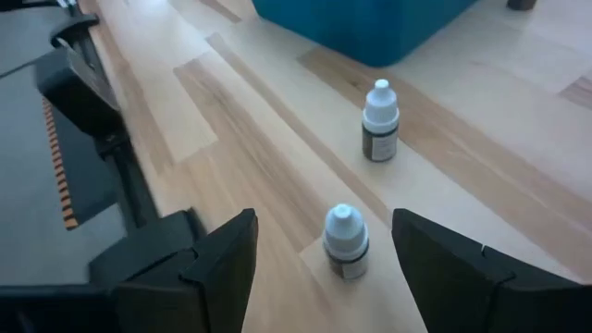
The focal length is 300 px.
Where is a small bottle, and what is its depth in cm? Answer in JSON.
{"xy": [381, 110], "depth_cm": 14.5}
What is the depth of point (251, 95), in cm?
23.0
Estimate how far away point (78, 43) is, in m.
0.348
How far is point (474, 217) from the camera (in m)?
0.143
